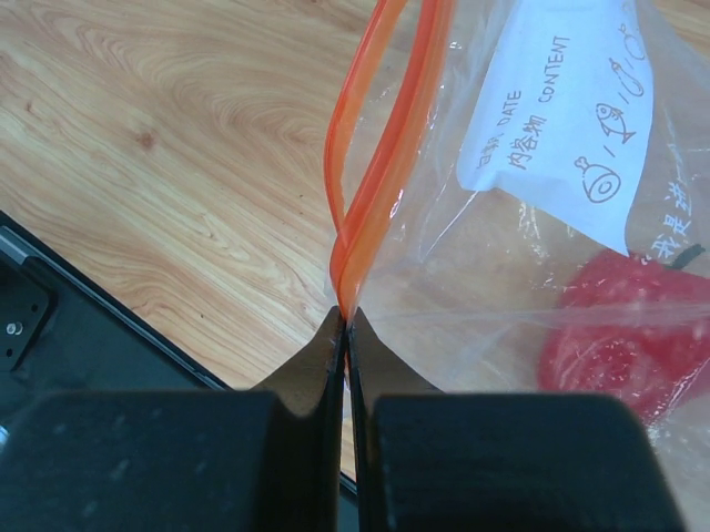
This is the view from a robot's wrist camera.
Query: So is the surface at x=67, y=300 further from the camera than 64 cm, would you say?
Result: no
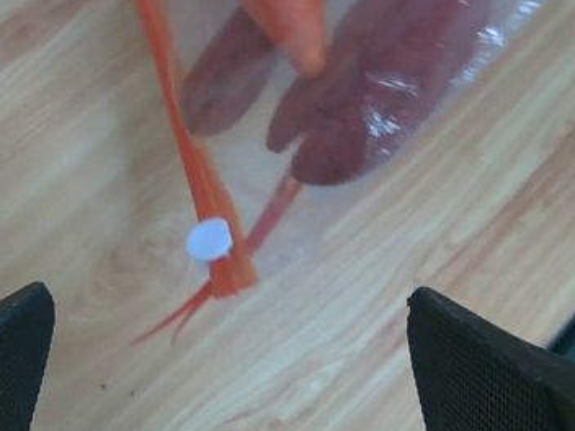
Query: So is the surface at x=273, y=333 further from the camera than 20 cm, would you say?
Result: yes
